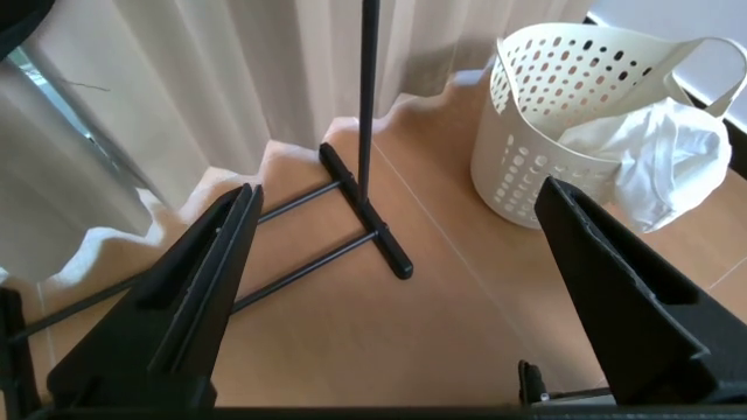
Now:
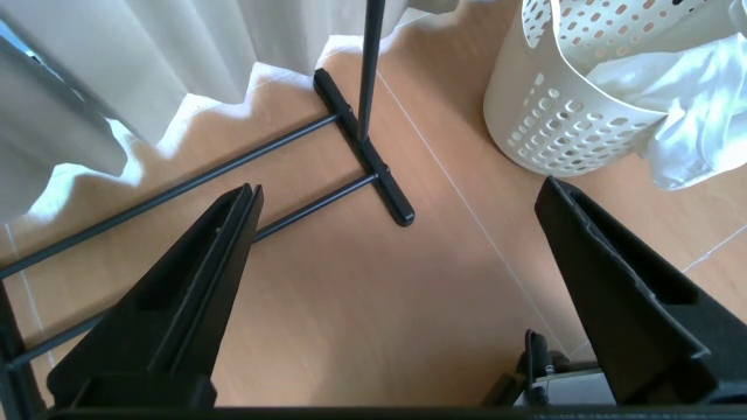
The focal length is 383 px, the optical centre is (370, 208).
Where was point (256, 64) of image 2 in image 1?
[269, 142]
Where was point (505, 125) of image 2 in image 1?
[490, 184]
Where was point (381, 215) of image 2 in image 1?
[382, 269]
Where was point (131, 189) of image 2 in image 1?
[153, 249]
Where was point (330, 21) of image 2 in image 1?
[334, 105]
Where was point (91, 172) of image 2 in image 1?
[120, 234]
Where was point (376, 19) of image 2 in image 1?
[368, 96]
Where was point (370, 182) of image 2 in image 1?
[371, 239]
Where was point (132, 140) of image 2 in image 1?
[157, 208]
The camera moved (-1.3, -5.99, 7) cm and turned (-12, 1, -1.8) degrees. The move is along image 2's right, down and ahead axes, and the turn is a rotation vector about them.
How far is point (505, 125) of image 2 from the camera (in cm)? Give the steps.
Match in image 1: (490, 184)
Lens distortion: small
Without the rotation = (490, 184) rotated by (12, -1, 1.8) degrees = (489, 105)
Shift in y = 105 − 125 = -20 px
Pixels from centre = 105 − 208 = -103 px
Depth = (focal length × move down − pixels from centre × move ahead) ÷ shift = (383 × (-5.99) − (-103) × 7) ÷ (-20) = (-2294.17 − (-721)) ÷ (-20) = -1573.17 ÷ (-20) = 78.7 cm
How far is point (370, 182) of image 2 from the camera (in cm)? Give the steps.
Match in image 1: (371, 239)
Lens distortion: small
Without the rotation = (371, 239) rotated by (12, -1, 1.8) degrees = (365, 158)
Shift in y = 158 − 182 = -24 px
Pixels from centre = 158 − 208 = -50 px
Depth = (focal length × move down − pixels from centre × move ahead) ÷ shift = (383 × (-5.99) − (-50) × 7) ÷ (-24) = (-2294.17 − (-350)) ÷ (-24) = -1944.17 ÷ (-24) = 81.0 cm
